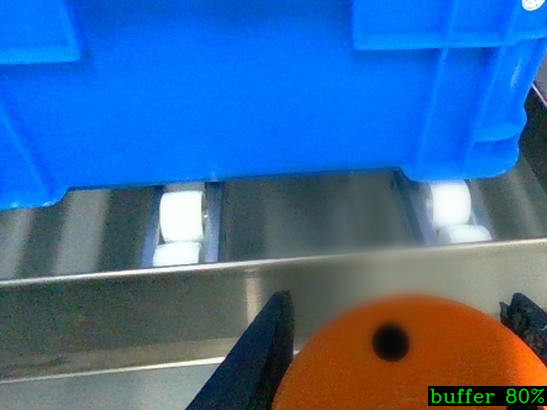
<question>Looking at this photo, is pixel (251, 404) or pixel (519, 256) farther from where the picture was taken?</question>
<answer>pixel (519, 256)</answer>
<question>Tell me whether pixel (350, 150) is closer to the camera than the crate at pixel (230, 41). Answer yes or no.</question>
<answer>no</answer>
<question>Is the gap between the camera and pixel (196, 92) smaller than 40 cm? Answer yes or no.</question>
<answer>yes</answer>
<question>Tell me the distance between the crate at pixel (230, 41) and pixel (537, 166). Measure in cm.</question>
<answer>21.1 cm</answer>
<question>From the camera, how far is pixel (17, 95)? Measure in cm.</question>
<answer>21.7 cm</answer>
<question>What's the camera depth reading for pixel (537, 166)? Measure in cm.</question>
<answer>29.5 cm</answer>
